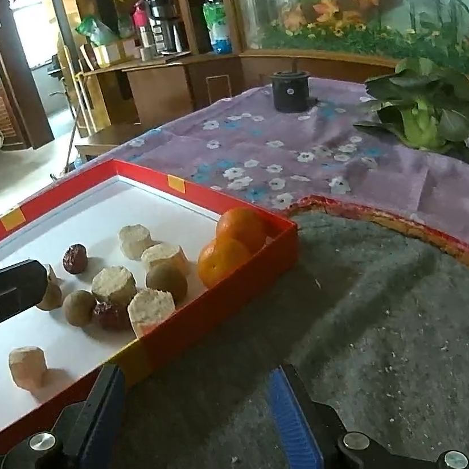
object width the orange at (225, 254): 32 millimetres
deeper object, the orange at (225, 254) vs the wrinkled dark date at (77, 256): the wrinkled dark date
the purple flowered cloth distance from viewpoint: 361 millimetres
estimated 3D distance, the wrinkled dark date at (77, 256) to the orange at (225, 254): 118 millimetres
